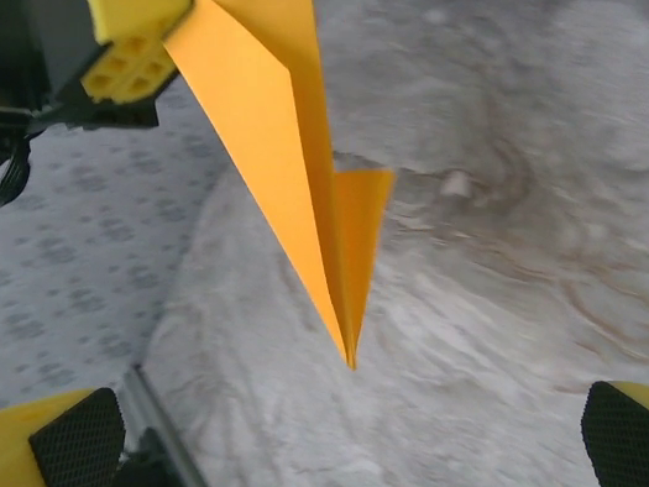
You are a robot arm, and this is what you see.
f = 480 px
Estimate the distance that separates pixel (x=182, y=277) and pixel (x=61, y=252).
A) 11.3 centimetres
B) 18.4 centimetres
B

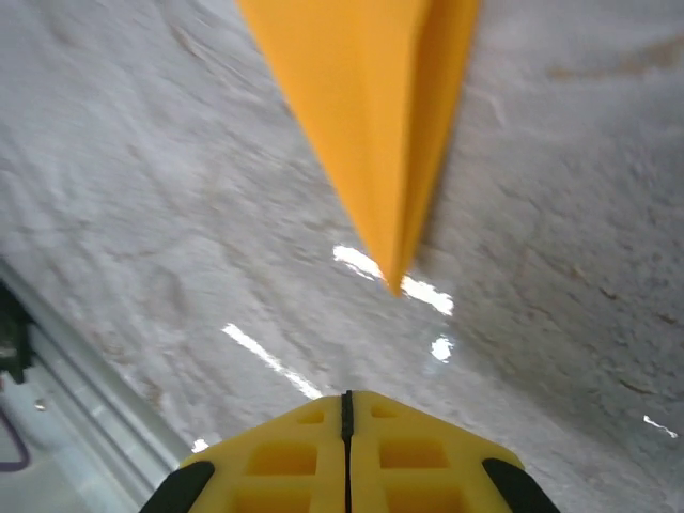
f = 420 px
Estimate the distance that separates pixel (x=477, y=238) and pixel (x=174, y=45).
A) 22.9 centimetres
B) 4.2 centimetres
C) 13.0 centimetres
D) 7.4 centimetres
C

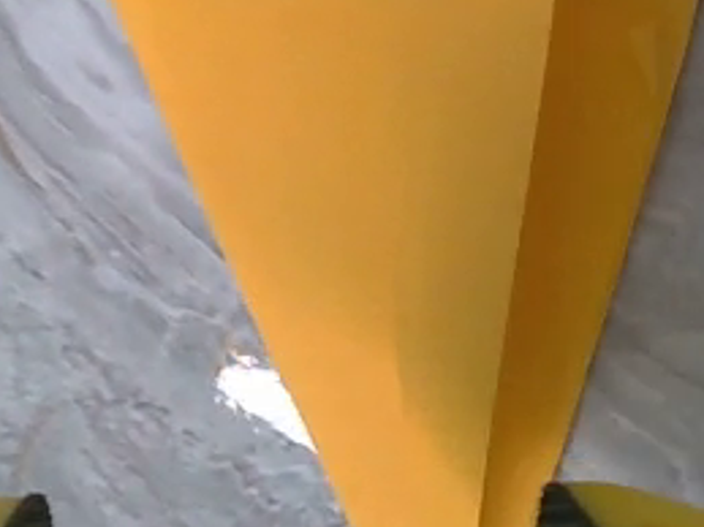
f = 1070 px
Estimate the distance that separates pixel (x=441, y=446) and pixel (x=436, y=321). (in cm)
1.6 centimetres

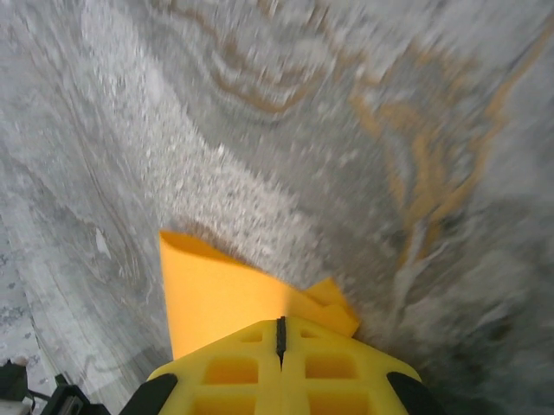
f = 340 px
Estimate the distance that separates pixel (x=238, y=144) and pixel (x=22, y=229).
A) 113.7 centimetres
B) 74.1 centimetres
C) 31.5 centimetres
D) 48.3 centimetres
D

